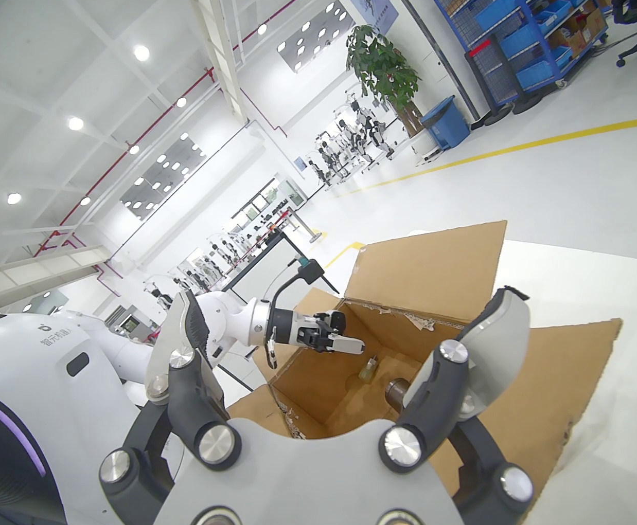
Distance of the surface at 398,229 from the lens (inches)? 101.8 inches.
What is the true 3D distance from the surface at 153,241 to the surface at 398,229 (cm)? 586.6 centimetres.
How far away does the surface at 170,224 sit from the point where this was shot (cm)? 592.9 centimetres.
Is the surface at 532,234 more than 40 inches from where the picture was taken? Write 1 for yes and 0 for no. 1
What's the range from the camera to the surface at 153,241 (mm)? 5959 millimetres.
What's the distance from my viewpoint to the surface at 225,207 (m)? 6.043 metres.
